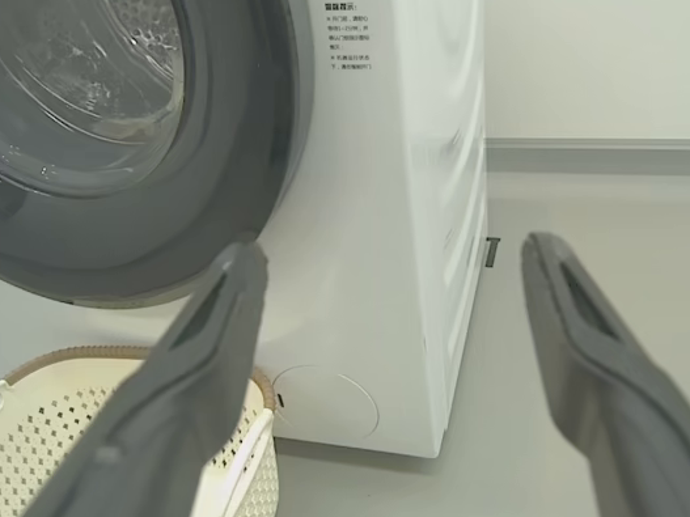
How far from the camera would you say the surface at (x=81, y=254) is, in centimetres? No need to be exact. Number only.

58

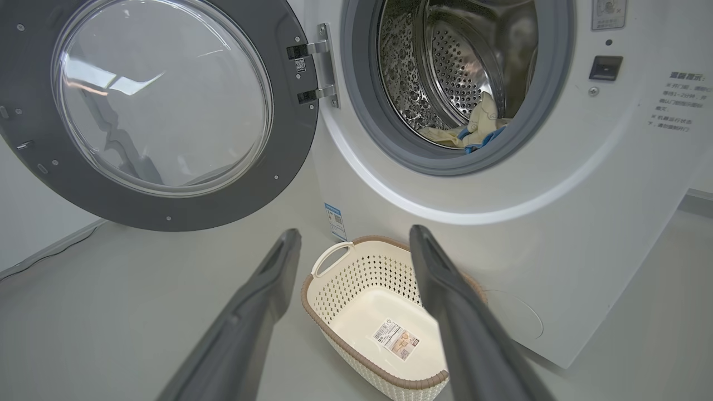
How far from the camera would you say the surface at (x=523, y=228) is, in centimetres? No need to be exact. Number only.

36

